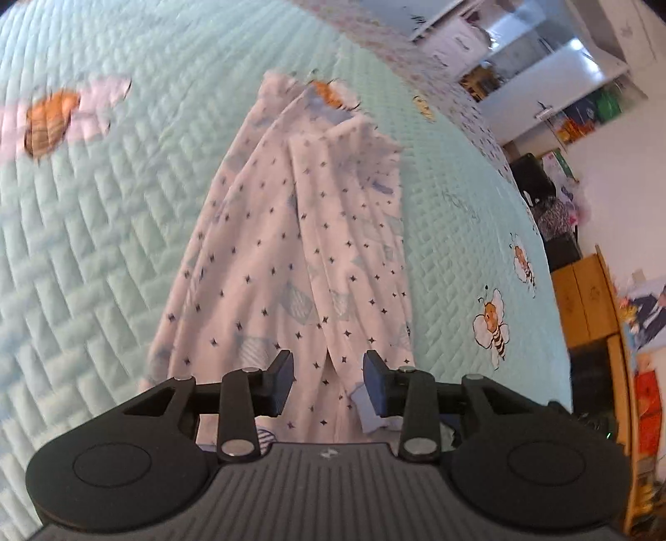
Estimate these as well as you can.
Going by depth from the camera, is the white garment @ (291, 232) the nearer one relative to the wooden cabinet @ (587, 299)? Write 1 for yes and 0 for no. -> 1
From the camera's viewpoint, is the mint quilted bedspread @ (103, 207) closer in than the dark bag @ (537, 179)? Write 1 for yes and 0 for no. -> 1
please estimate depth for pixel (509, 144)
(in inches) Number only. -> 87.7
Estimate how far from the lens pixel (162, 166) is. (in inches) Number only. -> 7.7
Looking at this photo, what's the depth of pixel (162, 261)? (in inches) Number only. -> 6.9
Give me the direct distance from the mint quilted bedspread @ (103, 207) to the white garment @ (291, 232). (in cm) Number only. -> 13.9
